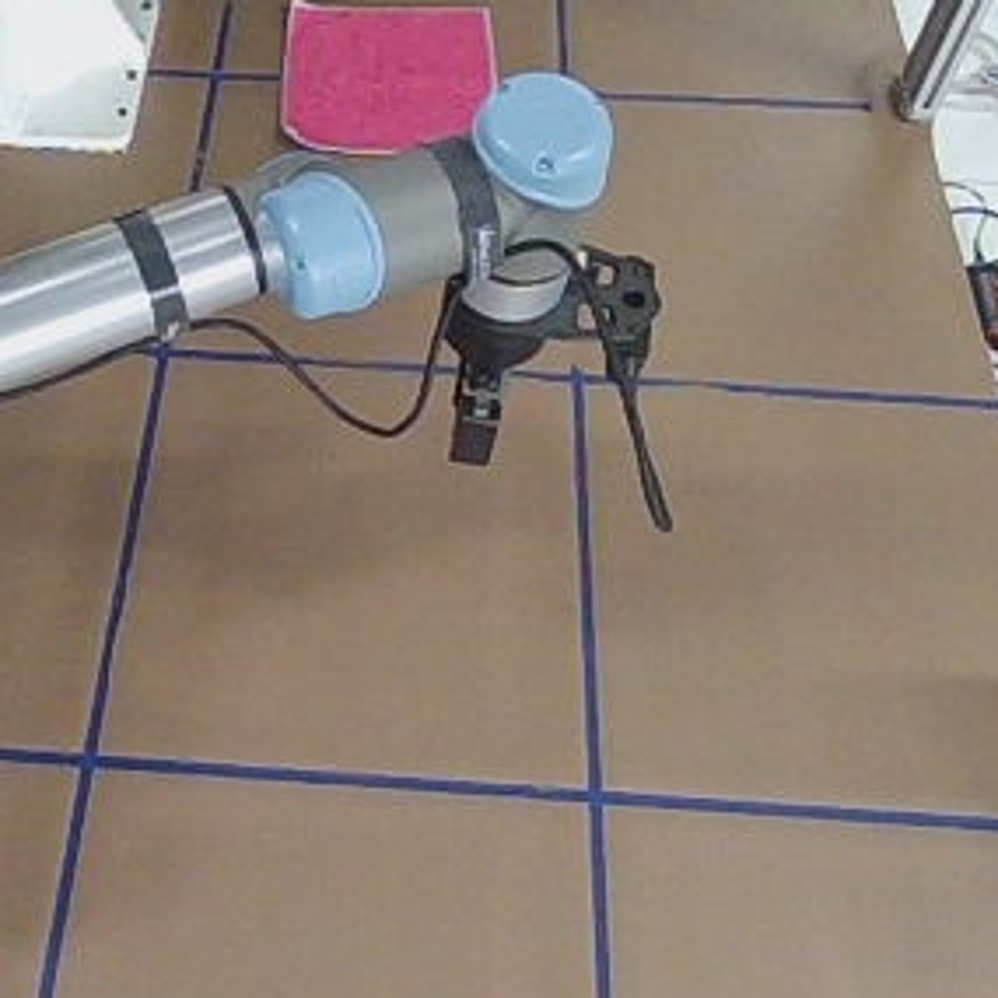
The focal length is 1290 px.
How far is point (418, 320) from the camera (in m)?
1.274
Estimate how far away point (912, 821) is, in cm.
99.5
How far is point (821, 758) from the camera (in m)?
1.026
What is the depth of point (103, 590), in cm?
110.7
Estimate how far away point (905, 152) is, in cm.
140.3
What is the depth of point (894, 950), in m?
0.939
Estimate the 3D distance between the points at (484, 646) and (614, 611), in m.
0.116
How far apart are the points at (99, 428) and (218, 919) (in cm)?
45.2
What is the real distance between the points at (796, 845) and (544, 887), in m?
0.196
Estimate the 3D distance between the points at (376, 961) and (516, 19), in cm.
106.7
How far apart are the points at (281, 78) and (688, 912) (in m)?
0.961
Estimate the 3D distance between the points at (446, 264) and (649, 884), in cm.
53.5
